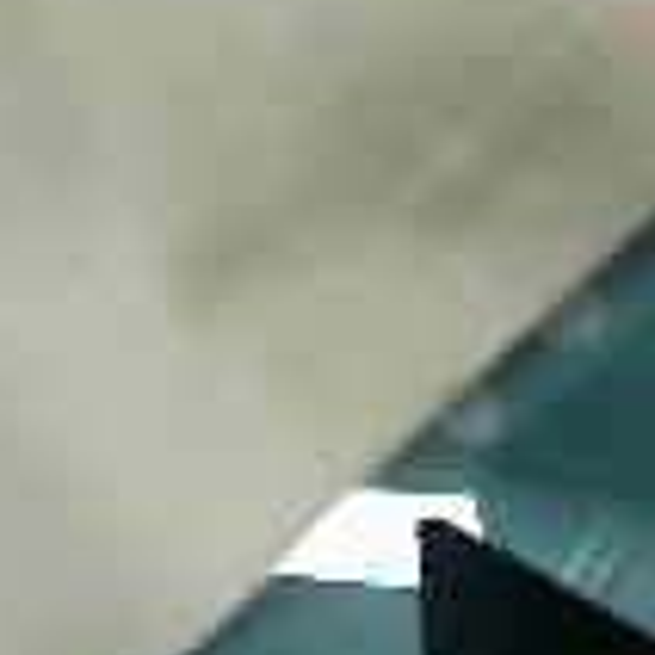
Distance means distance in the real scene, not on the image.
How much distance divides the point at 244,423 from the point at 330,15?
63 millimetres

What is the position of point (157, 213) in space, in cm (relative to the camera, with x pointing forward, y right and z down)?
(19.2, -2.3, -1.6)

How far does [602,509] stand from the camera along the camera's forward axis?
17.6 cm

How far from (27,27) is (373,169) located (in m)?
0.054

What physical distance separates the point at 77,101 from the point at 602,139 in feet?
0.241

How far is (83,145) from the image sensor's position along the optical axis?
0.633 ft

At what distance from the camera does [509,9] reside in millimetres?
153

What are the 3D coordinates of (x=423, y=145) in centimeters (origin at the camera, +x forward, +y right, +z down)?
(16.6, 1.1, -2.1)

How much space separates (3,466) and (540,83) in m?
0.122

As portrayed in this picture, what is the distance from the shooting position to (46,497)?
0.765 feet

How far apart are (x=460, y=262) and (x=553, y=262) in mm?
12

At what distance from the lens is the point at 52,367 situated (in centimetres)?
21.8

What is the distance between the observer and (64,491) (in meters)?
0.229

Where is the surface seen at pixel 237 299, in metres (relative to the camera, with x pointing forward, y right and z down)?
(0.191, -0.012, -0.004)

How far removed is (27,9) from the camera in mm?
187

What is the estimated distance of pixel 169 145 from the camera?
0.607ft

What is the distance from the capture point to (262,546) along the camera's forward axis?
211 millimetres

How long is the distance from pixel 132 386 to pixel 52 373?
16 millimetres
